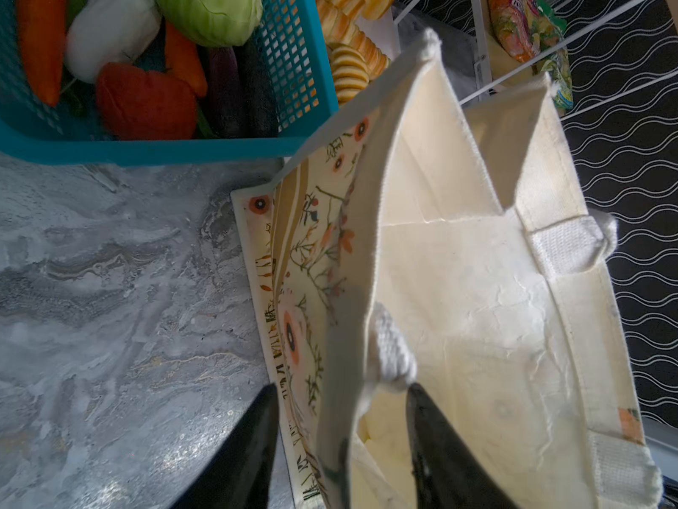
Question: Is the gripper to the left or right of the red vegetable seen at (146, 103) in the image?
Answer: Right

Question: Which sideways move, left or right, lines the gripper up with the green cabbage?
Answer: Left

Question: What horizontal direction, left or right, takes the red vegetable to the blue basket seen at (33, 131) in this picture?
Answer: Left

